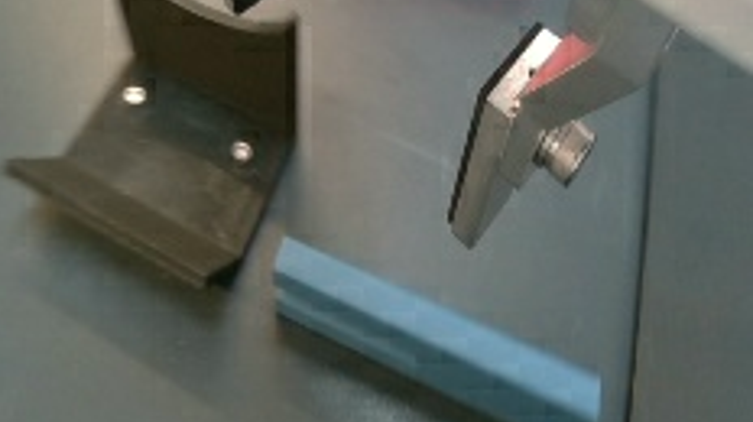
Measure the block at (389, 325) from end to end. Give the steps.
Actual size ≈ 14.7 cm
Edges: (276, 273), (594, 420)
Apparent size = sqrt((594 - 276)^2 + (420 - 273)^2) = 350 px
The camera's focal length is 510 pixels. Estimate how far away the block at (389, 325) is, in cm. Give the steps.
Distance from the camera = focal length * actual size / apparent size = 510 * 14.7 / 350 = 21.4 cm
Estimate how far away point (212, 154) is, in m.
0.302
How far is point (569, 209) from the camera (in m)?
0.306
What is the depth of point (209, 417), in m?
0.244
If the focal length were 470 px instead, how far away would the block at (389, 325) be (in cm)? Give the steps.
Distance from the camera = focal length * actual size / apparent size = 470 * 14.7 / 350 = 19.7 cm
